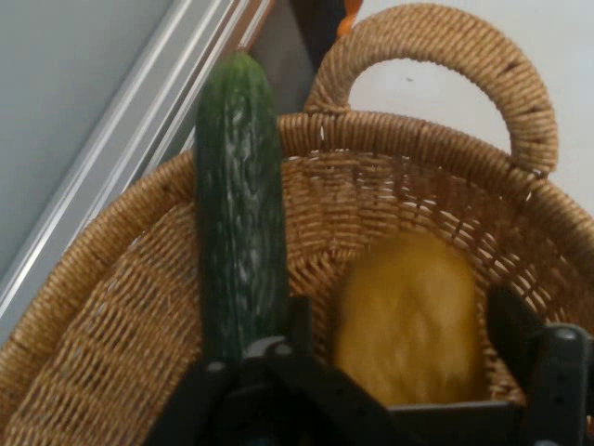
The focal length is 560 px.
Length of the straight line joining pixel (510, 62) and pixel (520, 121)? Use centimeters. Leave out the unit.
2.2
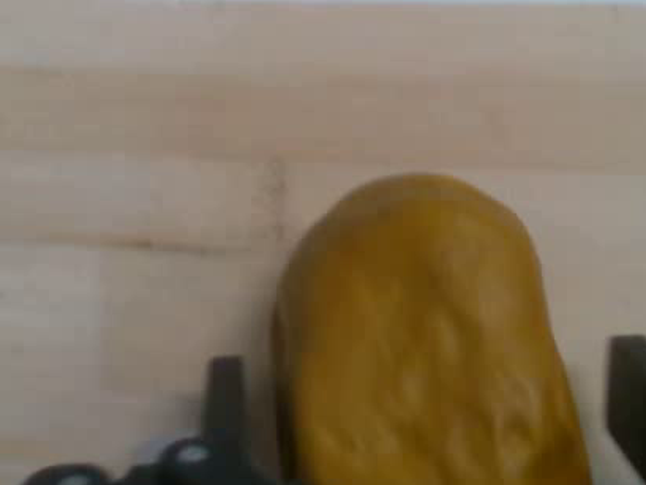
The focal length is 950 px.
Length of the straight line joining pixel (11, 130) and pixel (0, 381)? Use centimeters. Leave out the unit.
6.4
